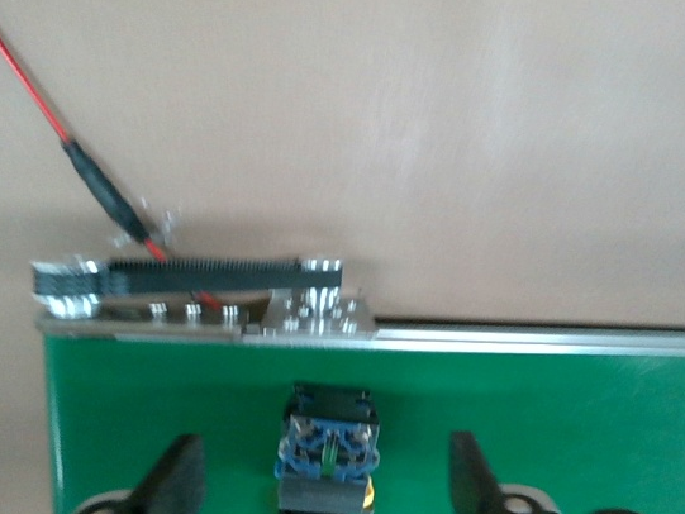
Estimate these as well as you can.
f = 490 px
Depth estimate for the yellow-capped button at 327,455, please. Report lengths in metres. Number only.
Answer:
0.174
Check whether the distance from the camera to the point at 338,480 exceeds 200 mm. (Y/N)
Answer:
N
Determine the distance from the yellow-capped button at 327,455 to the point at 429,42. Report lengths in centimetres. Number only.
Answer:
19.9
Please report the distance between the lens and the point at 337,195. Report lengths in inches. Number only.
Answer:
10.1
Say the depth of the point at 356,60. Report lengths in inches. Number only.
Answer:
9.7
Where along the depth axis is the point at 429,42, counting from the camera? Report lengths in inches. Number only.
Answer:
9.7
